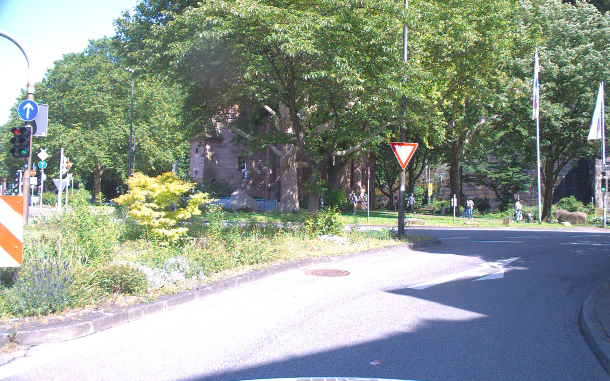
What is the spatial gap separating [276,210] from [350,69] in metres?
21.0

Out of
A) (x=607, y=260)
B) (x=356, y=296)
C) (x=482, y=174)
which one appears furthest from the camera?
(x=482, y=174)

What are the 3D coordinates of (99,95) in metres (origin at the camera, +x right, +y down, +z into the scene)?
(-27.65, -11.48, 67.33)

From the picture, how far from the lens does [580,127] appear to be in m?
39.9

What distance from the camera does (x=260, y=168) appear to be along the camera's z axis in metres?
51.2

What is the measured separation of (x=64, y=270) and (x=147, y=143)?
222ft

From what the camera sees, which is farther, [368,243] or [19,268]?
[368,243]

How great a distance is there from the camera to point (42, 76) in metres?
67.2

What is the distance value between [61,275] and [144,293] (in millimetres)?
1240

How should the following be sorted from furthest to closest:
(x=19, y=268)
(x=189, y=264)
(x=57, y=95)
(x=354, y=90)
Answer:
(x=57, y=95) → (x=354, y=90) → (x=189, y=264) → (x=19, y=268)

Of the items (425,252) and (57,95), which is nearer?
(425,252)

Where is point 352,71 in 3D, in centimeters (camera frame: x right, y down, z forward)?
(82, -216, 1005)

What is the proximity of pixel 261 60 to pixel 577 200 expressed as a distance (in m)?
73.1

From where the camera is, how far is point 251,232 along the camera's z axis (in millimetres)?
11794

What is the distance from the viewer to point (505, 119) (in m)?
45.0

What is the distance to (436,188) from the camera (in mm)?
80000

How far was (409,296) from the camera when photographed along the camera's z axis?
7548mm

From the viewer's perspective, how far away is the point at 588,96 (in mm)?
39386

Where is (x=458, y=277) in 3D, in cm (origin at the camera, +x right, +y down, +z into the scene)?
(263, 152, 907)

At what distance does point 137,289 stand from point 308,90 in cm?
802

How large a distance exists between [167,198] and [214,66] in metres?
3.70

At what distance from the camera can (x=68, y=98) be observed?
67.4 metres

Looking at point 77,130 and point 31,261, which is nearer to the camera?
point 31,261
